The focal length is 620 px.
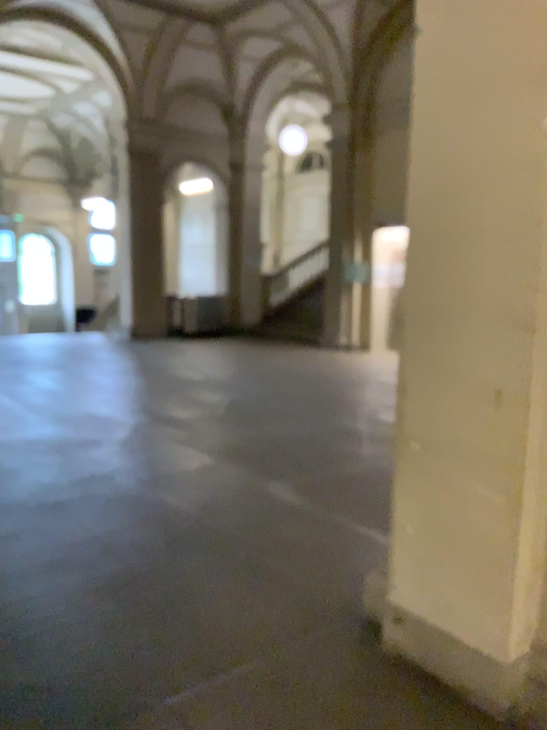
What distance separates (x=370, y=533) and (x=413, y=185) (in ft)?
7.37

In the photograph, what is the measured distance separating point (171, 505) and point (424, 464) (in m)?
2.24

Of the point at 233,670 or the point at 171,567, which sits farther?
the point at 171,567

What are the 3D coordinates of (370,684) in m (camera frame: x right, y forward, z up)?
(0.37, 2.39, -1.24)

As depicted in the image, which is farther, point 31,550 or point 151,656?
point 31,550

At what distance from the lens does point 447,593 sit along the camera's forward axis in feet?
7.76

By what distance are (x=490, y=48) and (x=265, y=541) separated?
2736mm

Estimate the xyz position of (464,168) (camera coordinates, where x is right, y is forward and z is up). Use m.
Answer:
(0.66, 2.17, 0.68)

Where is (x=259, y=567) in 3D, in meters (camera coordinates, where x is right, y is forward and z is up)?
(-0.08, 3.32, -1.09)

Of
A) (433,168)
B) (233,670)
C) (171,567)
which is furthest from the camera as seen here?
(171,567)

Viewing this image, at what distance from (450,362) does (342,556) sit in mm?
1655

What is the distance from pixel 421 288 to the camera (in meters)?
2.35

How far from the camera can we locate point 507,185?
6.72 ft

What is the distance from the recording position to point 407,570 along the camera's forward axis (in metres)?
2.52

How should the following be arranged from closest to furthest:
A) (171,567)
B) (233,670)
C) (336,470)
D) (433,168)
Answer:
(433,168)
(233,670)
(171,567)
(336,470)

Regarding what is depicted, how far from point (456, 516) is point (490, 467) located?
0.83 ft

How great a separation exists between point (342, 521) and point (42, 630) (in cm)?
192

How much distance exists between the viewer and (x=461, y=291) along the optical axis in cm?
222

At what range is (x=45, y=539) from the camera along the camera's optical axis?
3602 mm

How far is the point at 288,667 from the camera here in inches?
97.7

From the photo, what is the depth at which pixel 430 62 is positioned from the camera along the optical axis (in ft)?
7.40

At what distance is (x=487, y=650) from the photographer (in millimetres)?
2238
